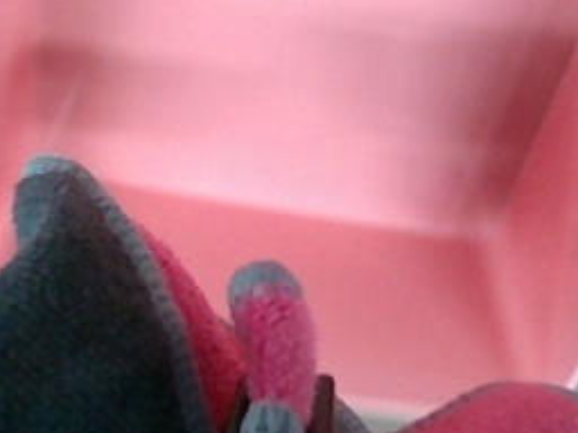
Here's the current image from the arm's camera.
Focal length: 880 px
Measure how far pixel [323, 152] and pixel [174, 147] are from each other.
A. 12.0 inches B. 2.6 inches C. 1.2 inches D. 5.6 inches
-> B.
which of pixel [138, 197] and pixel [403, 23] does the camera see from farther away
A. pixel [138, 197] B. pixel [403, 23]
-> A.
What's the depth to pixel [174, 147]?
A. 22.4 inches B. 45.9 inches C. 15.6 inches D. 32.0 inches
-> C.
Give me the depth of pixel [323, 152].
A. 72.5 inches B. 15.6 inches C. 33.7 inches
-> B.
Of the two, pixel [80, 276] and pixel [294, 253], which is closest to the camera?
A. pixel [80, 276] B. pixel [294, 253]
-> A.
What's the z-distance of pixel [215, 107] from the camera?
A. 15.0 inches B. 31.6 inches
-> A.
